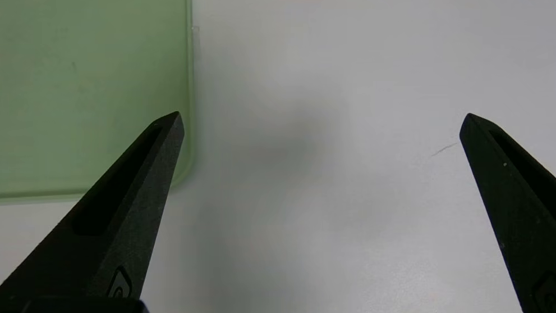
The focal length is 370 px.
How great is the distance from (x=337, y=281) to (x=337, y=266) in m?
0.01

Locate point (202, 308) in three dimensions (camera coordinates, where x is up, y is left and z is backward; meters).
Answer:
(-0.118, 0.059, -0.290)

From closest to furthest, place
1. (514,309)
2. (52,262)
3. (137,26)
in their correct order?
1. (52,262)
2. (514,309)
3. (137,26)

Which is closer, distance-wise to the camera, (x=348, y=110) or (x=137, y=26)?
(x=348, y=110)

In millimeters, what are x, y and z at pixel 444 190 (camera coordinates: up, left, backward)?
(-27, -130, -280)

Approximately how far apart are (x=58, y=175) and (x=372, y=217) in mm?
260

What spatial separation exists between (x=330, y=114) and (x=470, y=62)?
0.398 ft

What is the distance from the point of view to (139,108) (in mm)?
307

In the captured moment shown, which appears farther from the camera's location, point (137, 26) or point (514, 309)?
point (137, 26)

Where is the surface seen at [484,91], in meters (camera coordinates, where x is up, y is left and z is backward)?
(0.052, -0.166, -0.284)

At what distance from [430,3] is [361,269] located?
224mm

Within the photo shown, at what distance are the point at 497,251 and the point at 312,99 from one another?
0.605ft

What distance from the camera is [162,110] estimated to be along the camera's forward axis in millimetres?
305

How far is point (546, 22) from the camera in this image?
28.5 centimetres

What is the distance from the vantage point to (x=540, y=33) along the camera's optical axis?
0.28 m

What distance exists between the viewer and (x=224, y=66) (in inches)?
12.02

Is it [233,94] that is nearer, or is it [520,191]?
[520,191]

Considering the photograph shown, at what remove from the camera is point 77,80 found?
31.4cm

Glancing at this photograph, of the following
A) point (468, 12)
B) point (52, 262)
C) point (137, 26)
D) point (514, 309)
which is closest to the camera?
point (52, 262)

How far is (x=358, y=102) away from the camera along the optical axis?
0.29 m

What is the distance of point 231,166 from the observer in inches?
11.71

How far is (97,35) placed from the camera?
316 millimetres

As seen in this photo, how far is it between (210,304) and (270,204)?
90 mm
